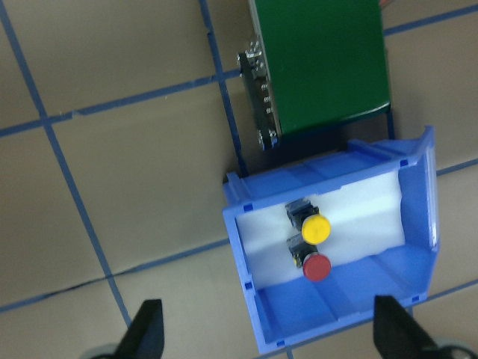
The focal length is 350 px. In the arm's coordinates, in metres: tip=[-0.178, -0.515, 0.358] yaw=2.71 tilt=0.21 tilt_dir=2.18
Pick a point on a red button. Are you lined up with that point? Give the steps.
Red button: pixel (317, 265)
Going straight down, the gripper lands at: (203, 167)
Error right in the picture ~ 0.150 m
Error up in the picture ~ -0.137 m
Picture right, in the arm's axes = (cos(yaw), sin(yaw)) = (cos(2.71), sin(2.71)) = (-0.908, 0.418)
Picture up, in the arm's axes = (-sin(yaw), cos(yaw)) = (-0.418, -0.908)
Move = error right * picture right + error up * picture up = 0.150 * (-0.908, 0.418) + (-0.137) * (-0.418, -0.908) = (-0.079, 0.187) m
Goal = tip + move = (-0.178, -0.515) + (-0.079, 0.187) = (-0.257, -0.328) m
Length of the move = sqrt((-0.079)**2 + 0.187**2) = 0.203 m
Lined up (within 0.02 m)? 0.203 >= 0.02, so no
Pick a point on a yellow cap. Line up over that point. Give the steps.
Yellow cap: pixel (316, 227)
Going straight down, the gripper lands at: (203, 167)
Error right in the picture ~ 0.144 m
Error up in the picture ~ -0.078 m
Picture right, in the arm's axes = (cos(yaw), sin(yaw)) = (cos(2.71), sin(2.71)) = (-0.908, 0.418)
Picture up, in the arm's axes = (-sin(yaw), cos(yaw)) = (-0.418, -0.908)
Move = error right * picture right + error up * picture up = 0.144 * (-0.908, 0.418) + (-0.078) * (-0.418, -0.908) = (-0.098, 0.131) m
Goal = tip + move = (-0.178, -0.515) + (-0.098, 0.131) = (-0.276, -0.384) m
Length of the move = sqrt((-0.098)**2 + 0.131**2) = 0.164 m
Lined up before moving (within 0.02 m)? 0.164 >= 0.02, so no
